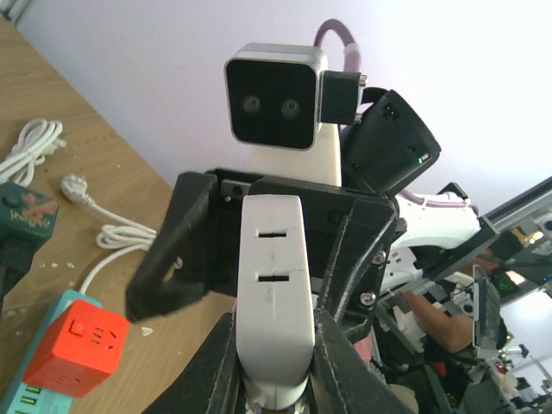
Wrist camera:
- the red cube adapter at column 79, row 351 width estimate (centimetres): 7.7
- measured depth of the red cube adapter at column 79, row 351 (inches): 11.7
